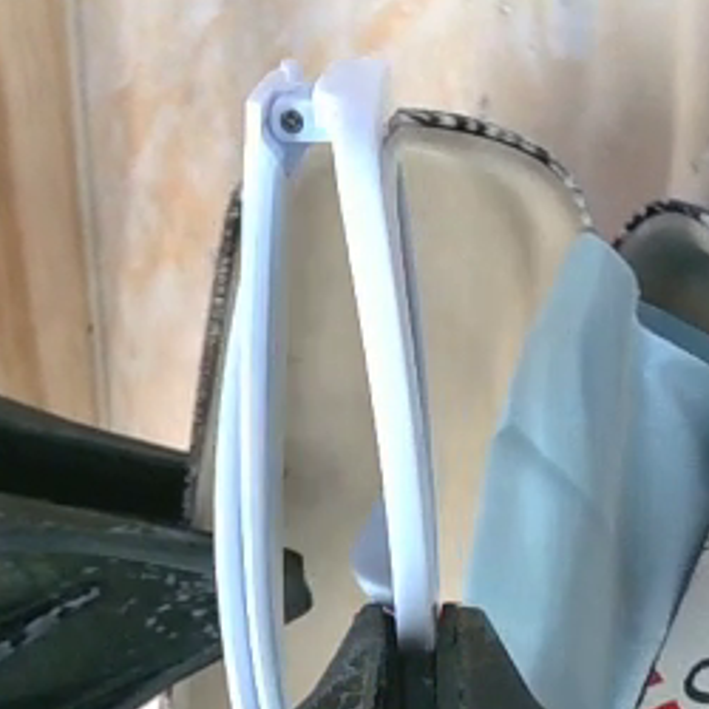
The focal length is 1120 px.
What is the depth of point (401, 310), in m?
0.121
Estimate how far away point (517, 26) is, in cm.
20.8
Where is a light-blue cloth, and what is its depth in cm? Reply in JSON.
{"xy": [548, 565], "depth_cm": 13.8}
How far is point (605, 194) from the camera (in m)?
0.195
